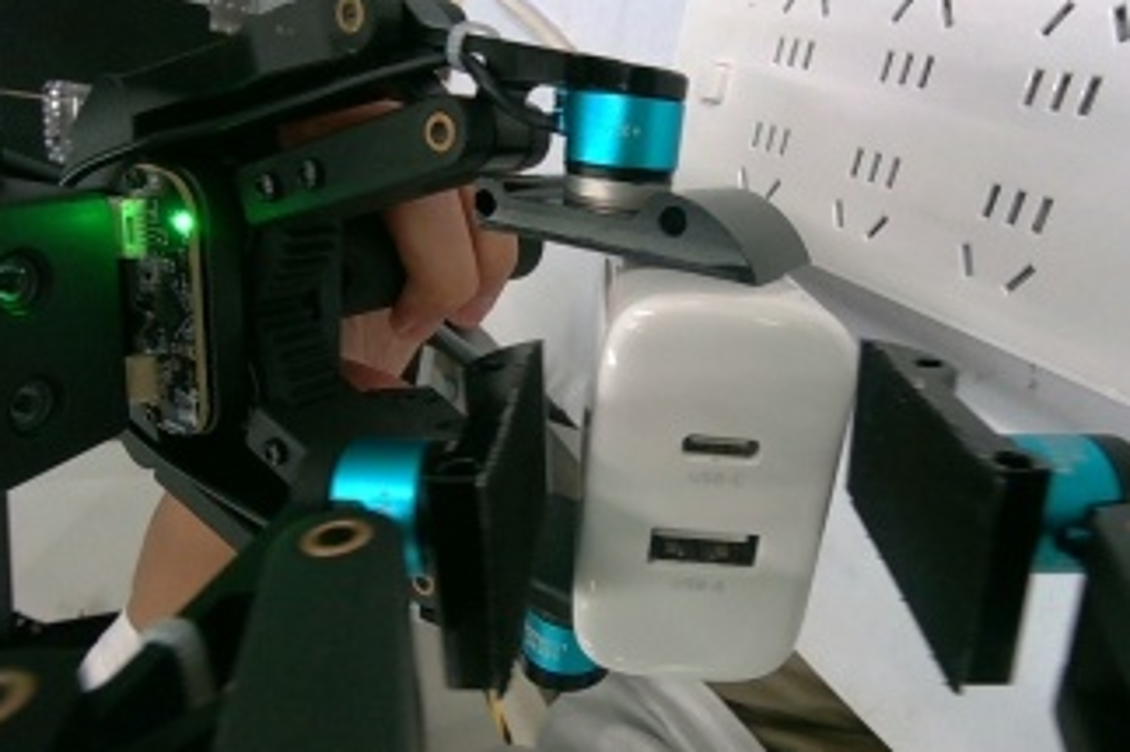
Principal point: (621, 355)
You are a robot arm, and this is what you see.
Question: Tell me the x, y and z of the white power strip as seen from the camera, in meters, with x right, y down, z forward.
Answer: (0.091, -0.050, 0.164)

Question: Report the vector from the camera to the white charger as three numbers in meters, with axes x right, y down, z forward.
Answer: (0.009, 0.004, 0.065)

